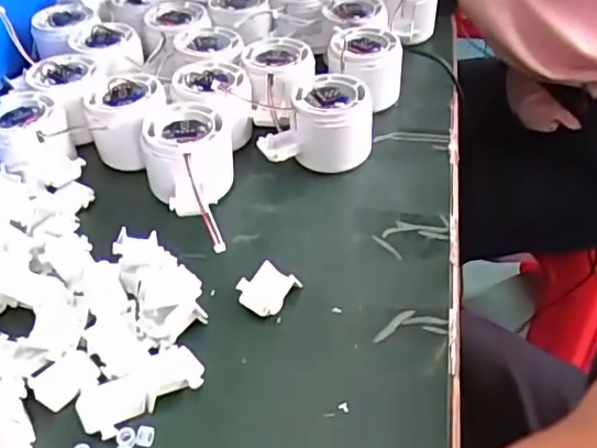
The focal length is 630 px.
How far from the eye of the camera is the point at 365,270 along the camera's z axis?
38.7 centimetres

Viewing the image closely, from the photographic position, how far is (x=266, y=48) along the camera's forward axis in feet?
1.66

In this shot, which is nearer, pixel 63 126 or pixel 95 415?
pixel 95 415

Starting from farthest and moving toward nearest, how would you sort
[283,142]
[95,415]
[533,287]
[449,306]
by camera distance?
[533,287]
[283,142]
[449,306]
[95,415]

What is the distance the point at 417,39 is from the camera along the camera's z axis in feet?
1.99

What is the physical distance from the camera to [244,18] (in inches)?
21.80

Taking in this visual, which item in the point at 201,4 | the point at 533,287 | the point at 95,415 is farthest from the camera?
the point at 533,287

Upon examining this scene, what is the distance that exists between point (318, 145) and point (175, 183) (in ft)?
0.34

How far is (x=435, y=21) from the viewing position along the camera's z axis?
64.1 centimetres

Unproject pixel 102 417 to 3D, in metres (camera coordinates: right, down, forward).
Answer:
(-0.096, 0.095, 0.312)

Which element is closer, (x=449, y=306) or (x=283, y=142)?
(x=449, y=306)

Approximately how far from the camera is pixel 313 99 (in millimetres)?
442

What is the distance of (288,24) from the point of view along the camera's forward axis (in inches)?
22.11

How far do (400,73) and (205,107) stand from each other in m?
0.18

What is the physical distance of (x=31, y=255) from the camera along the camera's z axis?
14.66 inches

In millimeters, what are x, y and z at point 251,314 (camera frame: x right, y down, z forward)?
(-27, 51, 358)

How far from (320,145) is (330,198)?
0.04 meters

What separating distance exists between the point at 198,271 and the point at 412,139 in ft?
0.67

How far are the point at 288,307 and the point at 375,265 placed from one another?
63mm

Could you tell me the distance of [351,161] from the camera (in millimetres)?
456

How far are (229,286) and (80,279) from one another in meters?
0.09

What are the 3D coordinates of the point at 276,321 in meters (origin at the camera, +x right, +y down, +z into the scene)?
(-0.012, 0.055, 0.358)

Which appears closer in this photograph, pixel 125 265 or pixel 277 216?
pixel 125 265
